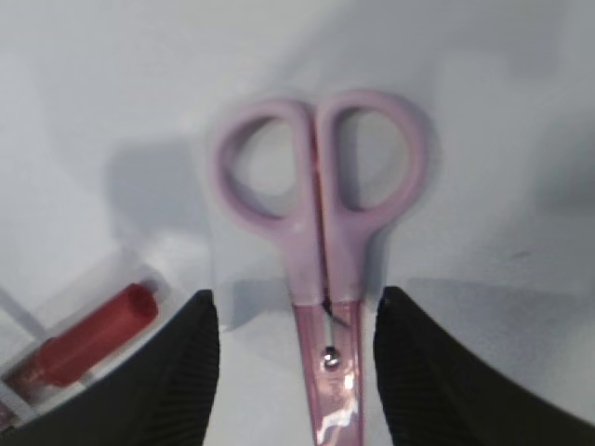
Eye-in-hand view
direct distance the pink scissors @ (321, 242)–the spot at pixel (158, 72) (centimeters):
5.8
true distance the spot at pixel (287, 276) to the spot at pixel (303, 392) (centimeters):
3.9
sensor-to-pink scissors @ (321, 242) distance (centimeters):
12.0
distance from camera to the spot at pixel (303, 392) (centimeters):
13.6
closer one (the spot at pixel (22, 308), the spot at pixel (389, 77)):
spot at pixel (389, 77)
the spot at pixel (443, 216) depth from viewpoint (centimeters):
11.8
